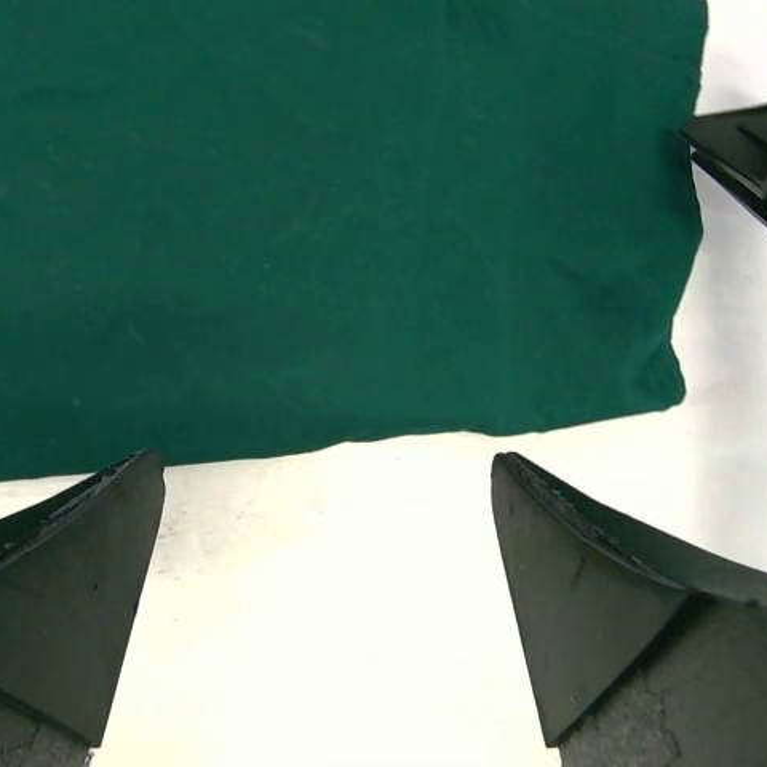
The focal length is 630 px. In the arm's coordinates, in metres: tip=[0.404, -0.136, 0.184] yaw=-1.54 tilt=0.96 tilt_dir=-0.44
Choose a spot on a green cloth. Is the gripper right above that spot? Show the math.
Green cloth: pixel (195, 230)
Going straight down, the gripper lands at: (156, 408)
Error right in the image ≈ 0.018 m
Error up in the image ≈ 0.078 m
Image right, in the arm's axes = (cos(yaw), sin(yaw)) = (cos(-1.54), sin(-1.54)) = (0.031, -1.000)
Image up, in the arm's axes = (-sin(yaw), cos(yaw)) = (1.000, 0.031)
Move = error right × image right + error up × image up = 0.018 × (0.031, -1.000) + 0.078 × (1.000, 0.031) = (0.079, -0.016) m
New position = tip + move = (0.404, -0.136) + (0.079, -0.016) = (0.483, -0.152) m
Length of the move = √(0.079² + (-0.016)²) = 0.081 m
Lined up (within 0.02 m)? 0.081 ≥ 0.02, so no
